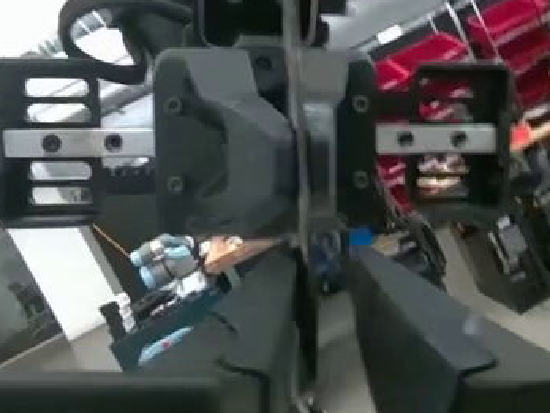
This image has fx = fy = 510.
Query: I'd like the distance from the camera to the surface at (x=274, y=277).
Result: From where the picture was taken, the surface at (x=274, y=277) is about 0.088 m away.
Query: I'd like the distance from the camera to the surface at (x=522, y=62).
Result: From where the picture was taken, the surface at (x=522, y=62) is about 4.160 m away.
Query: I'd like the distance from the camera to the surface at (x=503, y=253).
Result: From where the picture was taken, the surface at (x=503, y=253) is about 2.639 m away.
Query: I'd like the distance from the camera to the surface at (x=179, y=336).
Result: From where the picture was taken, the surface at (x=179, y=336) is about 2.402 m away.
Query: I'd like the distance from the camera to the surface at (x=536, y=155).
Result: From where the picture was taken, the surface at (x=536, y=155) is about 3.079 m away.
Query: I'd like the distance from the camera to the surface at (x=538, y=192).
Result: From where the picture was taken, the surface at (x=538, y=192) is about 2.646 m away.
